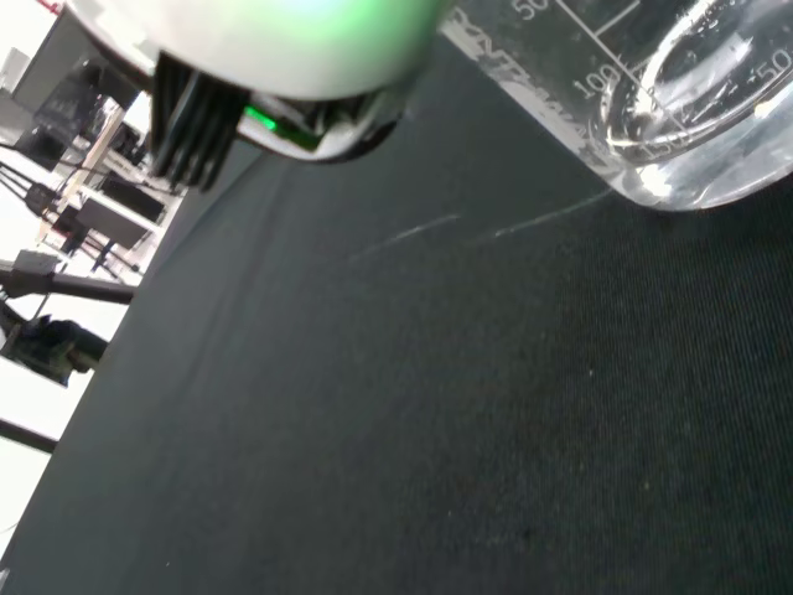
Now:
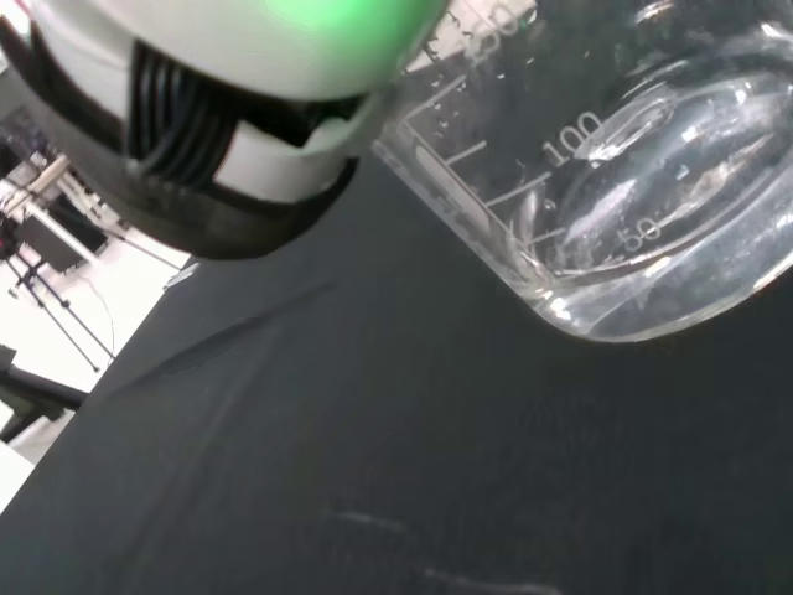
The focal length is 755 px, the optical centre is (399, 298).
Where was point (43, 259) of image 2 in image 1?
[112, 240]
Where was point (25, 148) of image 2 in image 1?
[65, 133]
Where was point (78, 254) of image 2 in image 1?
[141, 227]
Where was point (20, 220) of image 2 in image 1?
[78, 205]
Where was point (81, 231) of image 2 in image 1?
[139, 203]
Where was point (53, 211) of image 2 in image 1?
[108, 189]
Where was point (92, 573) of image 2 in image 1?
[152, 416]
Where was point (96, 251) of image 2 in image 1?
[156, 220]
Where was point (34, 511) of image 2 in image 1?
[99, 394]
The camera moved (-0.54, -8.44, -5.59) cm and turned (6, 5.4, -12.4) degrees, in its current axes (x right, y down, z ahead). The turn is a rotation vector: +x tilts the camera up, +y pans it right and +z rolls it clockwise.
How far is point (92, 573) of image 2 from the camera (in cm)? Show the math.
Match in image 1: (152, 416)
Lens distortion: small
With the camera's turn undone = (152, 416) rotated by (-6, -5.4, 12.4) degrees = (35, 437)
Shift in y = 437 - 573 = -136 px
Pixels from centre = 437 - 298 = 139 px
Depth = (focal length * move down - pixels from centre * move ahead) / shift = (755 * (-8.44) - 139 * (-5.59)) / (-136) = (-6372.2 - (-777.01)) / (-136) = -5595.19 / (-136) = 41.1 cm
